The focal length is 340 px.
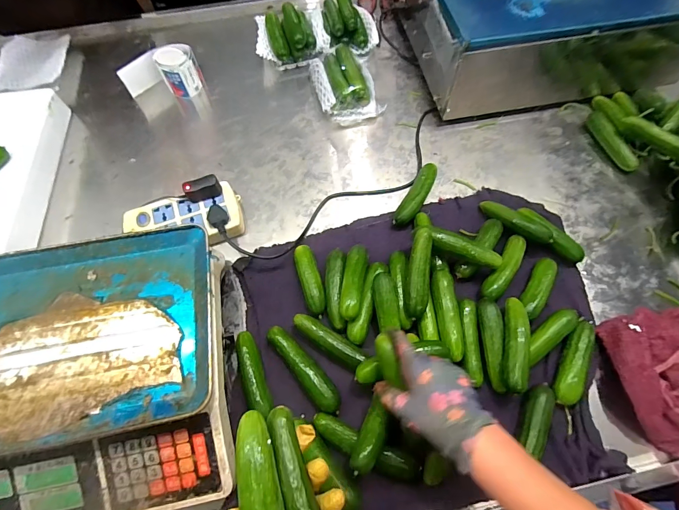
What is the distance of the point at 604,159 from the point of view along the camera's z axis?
0.641 m

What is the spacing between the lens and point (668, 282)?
1.758 feet

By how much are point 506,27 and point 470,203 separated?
0.277 metres

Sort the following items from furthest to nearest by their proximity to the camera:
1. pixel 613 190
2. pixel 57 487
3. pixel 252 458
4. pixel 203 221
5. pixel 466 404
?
pixel 613 190, pixel 203 221, pixel 57 487, pixel 466 404, pixel 252 458

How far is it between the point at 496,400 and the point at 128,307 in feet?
1.599

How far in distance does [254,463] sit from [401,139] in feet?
1.900

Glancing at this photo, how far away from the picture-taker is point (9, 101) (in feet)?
2.197

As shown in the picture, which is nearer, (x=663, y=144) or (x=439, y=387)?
(x=439, y=387)

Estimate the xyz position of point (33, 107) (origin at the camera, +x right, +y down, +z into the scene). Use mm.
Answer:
(-577, -279, 651)

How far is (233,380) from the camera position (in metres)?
0.480

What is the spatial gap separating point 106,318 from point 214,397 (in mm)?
166

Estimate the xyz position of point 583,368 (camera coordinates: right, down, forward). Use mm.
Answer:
(318, 148, 449)

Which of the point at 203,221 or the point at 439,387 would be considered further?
the point at 203,221

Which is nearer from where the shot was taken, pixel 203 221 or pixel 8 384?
pixel 8 384

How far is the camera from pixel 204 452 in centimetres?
39.4

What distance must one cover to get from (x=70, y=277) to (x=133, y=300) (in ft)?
0.300

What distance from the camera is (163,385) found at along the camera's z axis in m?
0.388

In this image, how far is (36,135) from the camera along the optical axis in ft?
2.052

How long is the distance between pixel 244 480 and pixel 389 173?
50.7 centimetres

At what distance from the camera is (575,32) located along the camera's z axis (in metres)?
0.547

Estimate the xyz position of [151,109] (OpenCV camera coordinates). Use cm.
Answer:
(-40.2, -31.1, 74.0)

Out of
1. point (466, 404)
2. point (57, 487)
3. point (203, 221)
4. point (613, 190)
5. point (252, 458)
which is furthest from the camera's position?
point (613, 190)

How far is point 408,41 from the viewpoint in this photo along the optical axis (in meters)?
0.767
